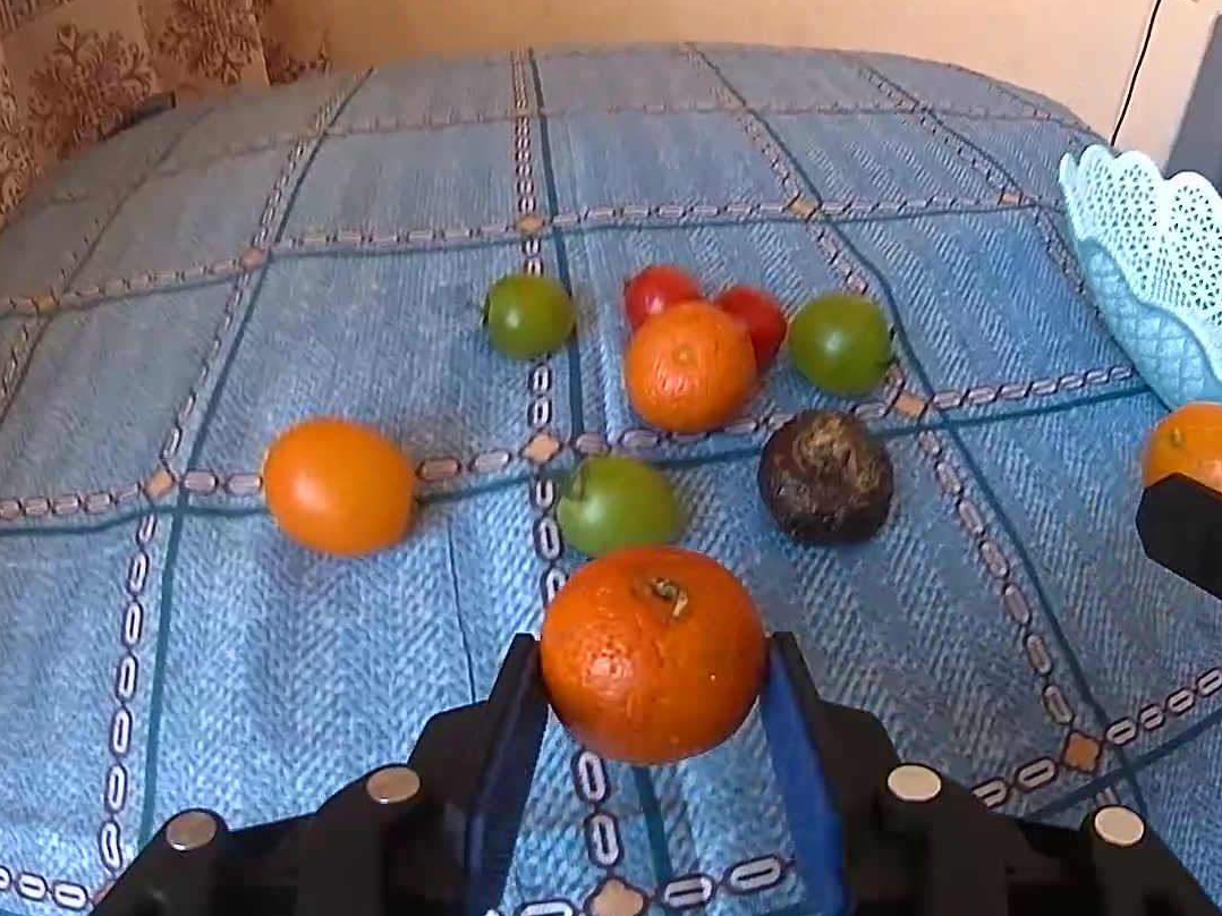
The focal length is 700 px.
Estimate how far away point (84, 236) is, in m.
0.275
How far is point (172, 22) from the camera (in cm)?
47.8
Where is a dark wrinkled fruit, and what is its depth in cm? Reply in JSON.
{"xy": [826, 474], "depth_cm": 18.2}
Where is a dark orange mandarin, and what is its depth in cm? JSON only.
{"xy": [653, 655], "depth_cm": 10.1}
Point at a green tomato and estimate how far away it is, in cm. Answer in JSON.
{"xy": [619, 506], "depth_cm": 17.1}
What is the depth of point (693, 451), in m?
0.210
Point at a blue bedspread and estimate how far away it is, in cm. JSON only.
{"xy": [95, 633], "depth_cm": 15.1}
